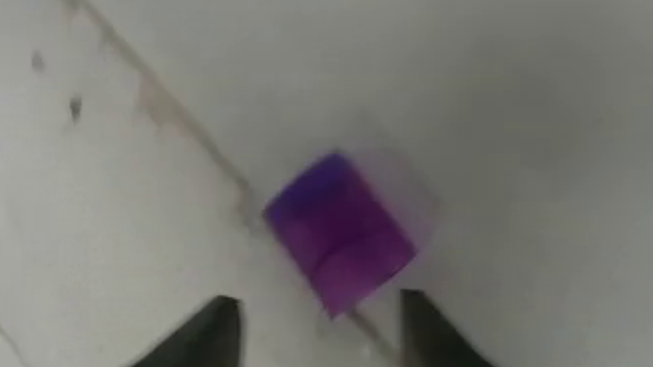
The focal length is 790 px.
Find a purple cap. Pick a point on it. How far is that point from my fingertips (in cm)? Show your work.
Where the fingertips would meet: at (320, 309), depth ~ 14.9 cm
Purple cap: at (329, 220), depth ~ 17.9 cm
Ahead = object depth - fingertip depth = 17.9 - 14.9 = 3.0 cm
Right of the fingertips ~ 0.1 cm
Down from the fingertips ~ -1.6 cm
Distance = sqrt(ahead**2 + right**2 + down**2) = sqrt(3.0**2 + 0.1**2 + (-1.6)**2) = 3.4 cm
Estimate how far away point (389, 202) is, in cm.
18.1
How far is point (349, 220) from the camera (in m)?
0.177
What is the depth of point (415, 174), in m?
0.176
